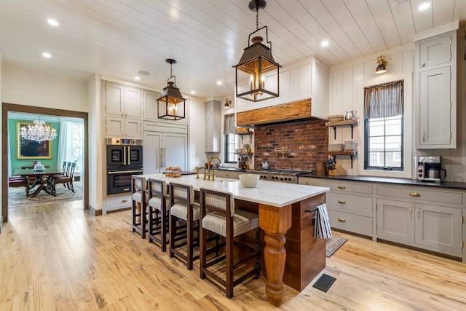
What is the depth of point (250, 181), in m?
2.340
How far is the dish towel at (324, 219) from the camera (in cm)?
209.4
